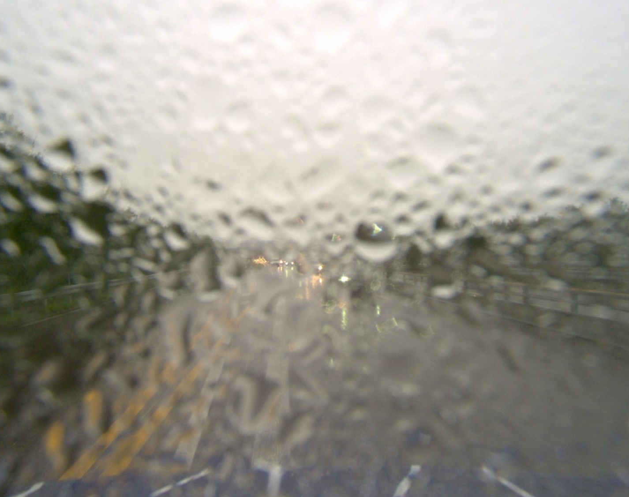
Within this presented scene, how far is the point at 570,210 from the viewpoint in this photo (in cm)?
5808

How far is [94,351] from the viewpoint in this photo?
730 cm

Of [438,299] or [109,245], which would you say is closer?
[438,299]

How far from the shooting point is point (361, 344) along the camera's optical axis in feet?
25.9

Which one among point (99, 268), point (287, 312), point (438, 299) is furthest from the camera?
point (99, 268)

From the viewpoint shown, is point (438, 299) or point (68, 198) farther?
point (68, 198)

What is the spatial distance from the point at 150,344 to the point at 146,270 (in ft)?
107

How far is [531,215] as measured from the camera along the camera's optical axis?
68.7m

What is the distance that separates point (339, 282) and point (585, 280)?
1021 cm

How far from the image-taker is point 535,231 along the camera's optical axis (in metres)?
63.8

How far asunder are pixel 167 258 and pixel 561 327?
53710 millimetres

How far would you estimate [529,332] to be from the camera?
8.95m

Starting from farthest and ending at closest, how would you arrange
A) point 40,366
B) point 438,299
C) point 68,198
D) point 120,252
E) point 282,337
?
point 120,252, point 68,198, point 438,299, point 282,337, point 40,366

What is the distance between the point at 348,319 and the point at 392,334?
9.10 meters

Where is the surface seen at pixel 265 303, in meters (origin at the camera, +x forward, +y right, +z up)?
(15.25, -1.98, -2.15)

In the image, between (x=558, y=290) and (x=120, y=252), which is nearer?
(x=558, y=290)

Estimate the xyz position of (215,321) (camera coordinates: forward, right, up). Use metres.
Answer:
(10.84, -2.82, -2.04)

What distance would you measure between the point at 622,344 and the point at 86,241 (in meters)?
27.7

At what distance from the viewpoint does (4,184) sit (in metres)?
15.6

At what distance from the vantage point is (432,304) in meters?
14.1

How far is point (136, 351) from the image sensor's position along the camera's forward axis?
287 inches

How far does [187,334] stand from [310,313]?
451 cm

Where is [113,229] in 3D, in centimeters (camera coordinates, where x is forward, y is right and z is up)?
(3104, -1634, 147)
